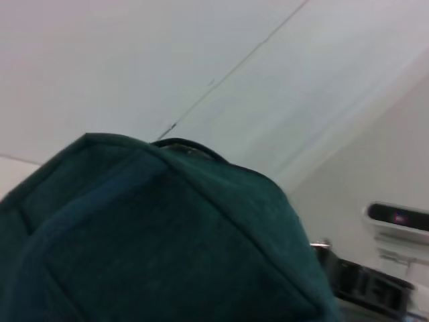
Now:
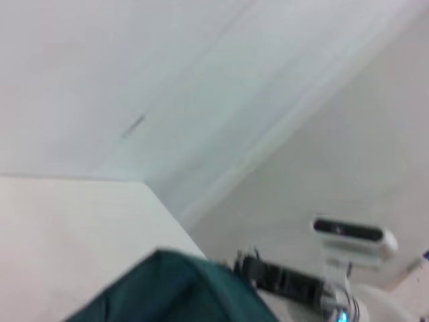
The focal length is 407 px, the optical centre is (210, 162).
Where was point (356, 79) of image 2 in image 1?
[382, 115]
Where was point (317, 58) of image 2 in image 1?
[348, 84]
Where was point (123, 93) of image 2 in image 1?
[160, 89]
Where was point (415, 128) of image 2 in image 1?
out of view
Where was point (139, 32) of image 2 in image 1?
[183, 21]
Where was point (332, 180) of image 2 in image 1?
[356, 218]
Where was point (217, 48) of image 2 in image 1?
[255, 54]
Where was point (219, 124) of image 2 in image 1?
[247, 142]
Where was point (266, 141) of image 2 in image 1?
[290, 171]
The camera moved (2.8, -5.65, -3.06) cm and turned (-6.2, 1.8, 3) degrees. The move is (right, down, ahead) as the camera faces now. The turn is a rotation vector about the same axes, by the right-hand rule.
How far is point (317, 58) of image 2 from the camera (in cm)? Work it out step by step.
In image 1: (348, 84)
Lens distortion: small
Corrected for the turn = (348, 84) rotated by (6.2, -1.8, -3) degrees = (332, 31)
Parallax in y = 31 − 58 = -27 px
Pixels from centre = 31 − 162 = -131 px
Depth = (focal length × move down − pixels from centre × move ahead) ÷ parallax = (407 × (-5.65) − (-131) × (-3.06)) ÷ (-27) = (-2299.55 − 400.86) ÷ (-27) = -2700.41 ÷ (-27) = 100.0 cm
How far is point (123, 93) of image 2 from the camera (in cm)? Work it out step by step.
In image 1: (160, 89)
Lens distortion: small
Corrected for the turn = (160, 89) rotated by (6.2, -1.8, -3) degrees = (140, 45)
Parallax in y = 45 − 93 = -48 px
Pixels from centre = 45 − 162 = -117 px
Depth = (focal length × move down − pixels from centre × move ahead) ÷ parallax = (407 × (-5.65) − (-117) × (-3.06)) ÷ (-48) = (-2299.55 − 358.02) ÷ (-48) = -2657.57 ÷ (-48) = 55.4 cm
